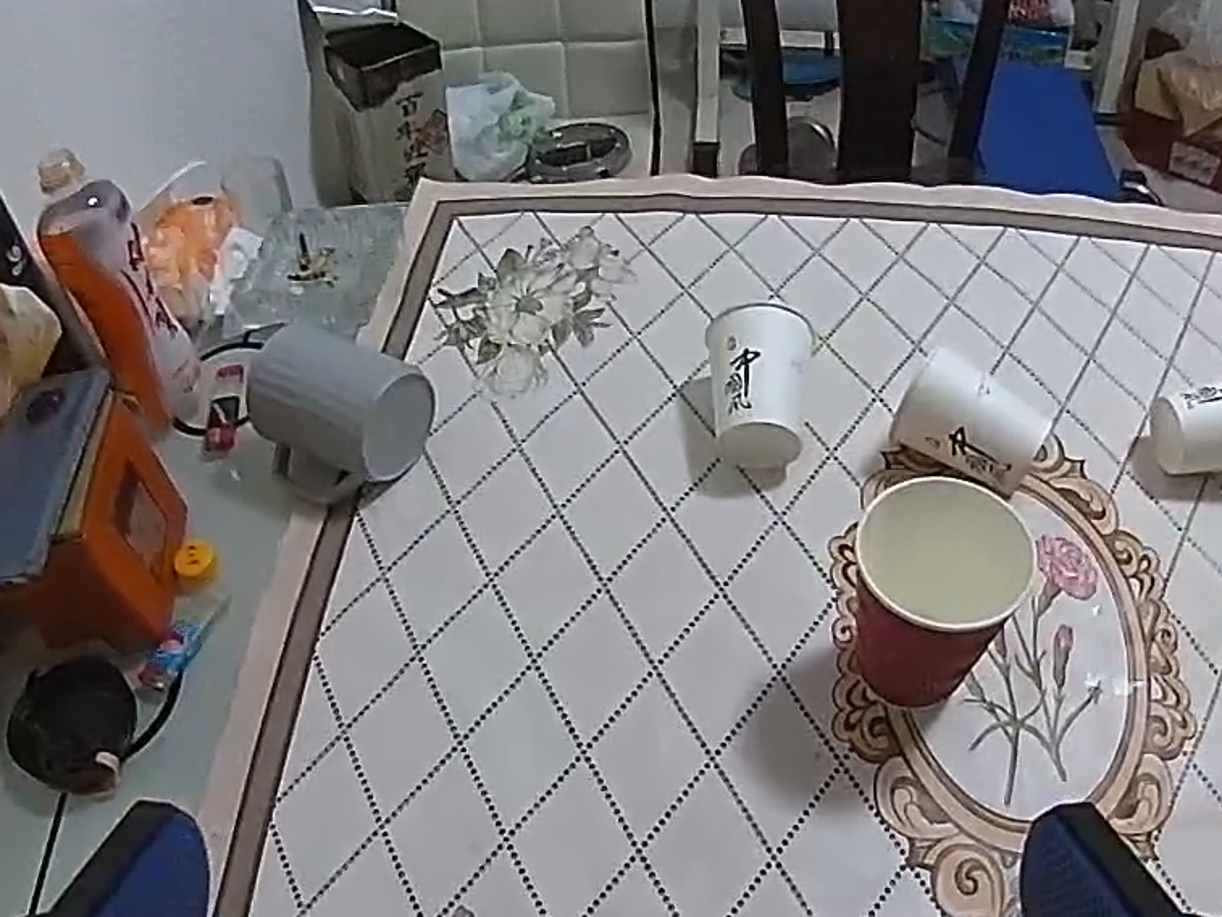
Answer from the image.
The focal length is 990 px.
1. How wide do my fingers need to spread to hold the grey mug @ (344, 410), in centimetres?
The grey mug @ (344, 410): about 12.0 centimetres.
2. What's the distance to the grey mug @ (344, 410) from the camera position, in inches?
Depth: 22.9 inches.
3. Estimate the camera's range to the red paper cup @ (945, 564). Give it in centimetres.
That's 44.2 centimetres.
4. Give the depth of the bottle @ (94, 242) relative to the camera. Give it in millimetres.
Estimated at 559 millimetres.
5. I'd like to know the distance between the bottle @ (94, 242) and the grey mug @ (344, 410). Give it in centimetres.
Roughly 20.6 centimetres in a straight line.
